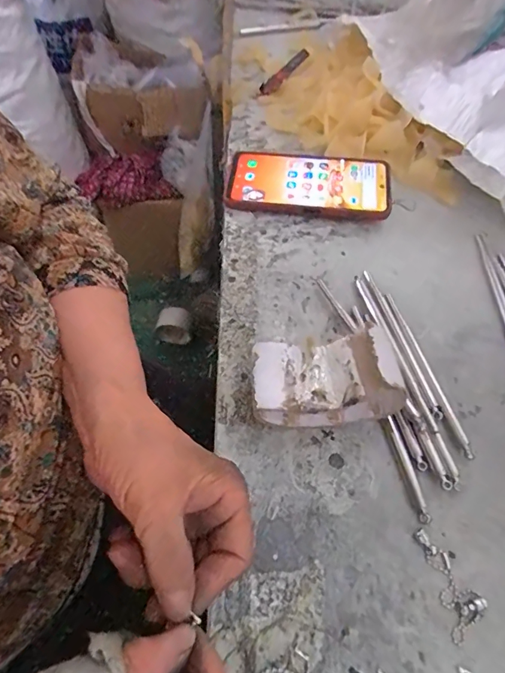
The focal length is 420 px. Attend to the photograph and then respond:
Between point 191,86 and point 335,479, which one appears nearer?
point 335,479

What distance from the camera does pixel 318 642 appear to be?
0.234 m

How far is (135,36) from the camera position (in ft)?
2.998

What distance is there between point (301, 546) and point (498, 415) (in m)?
0.181

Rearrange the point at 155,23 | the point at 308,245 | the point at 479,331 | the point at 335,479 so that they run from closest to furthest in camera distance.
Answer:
the point at 335,479, the point at 479,331, the point at 308,245, the point at 155,23

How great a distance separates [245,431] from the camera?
30.1cm

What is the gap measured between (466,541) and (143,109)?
3.116ft

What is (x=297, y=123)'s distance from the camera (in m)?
0.507

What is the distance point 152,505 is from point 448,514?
195 mm

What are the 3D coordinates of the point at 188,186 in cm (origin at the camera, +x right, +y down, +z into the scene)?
(-13.0, -30.5, 85.3)

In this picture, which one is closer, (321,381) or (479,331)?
(321,381)

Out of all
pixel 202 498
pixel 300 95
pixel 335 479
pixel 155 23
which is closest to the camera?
pixel 202 498

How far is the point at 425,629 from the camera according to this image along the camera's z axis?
24.1 cm

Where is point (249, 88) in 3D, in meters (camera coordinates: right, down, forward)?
(-0.004, -0.322, 0.543)

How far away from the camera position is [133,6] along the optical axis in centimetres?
86.4

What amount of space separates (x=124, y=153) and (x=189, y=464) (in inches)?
33.34

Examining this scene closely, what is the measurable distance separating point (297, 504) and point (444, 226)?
0.323 m

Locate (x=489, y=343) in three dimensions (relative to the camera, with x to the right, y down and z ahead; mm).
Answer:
(200, 6, 353)

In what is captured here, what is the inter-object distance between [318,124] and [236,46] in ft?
0.793

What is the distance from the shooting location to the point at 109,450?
21.7 cm

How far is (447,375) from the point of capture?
0.335 m

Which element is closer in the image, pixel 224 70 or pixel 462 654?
pixel 462 654

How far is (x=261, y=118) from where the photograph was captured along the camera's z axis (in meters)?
0.519
